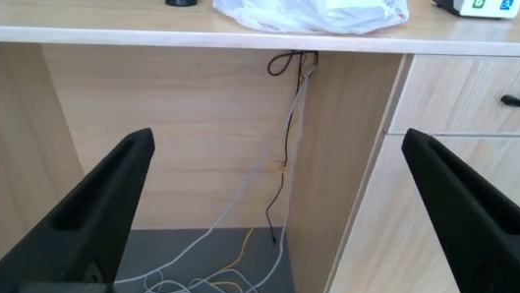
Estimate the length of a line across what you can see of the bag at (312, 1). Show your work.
Actual span ≈ 28.6 cm
Edge pixels: (212, 1), (406, 1)
Apparent span = 406 - 212 = 194 px
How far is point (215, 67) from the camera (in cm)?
84.9
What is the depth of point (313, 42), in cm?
39.3
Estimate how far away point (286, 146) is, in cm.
102.0
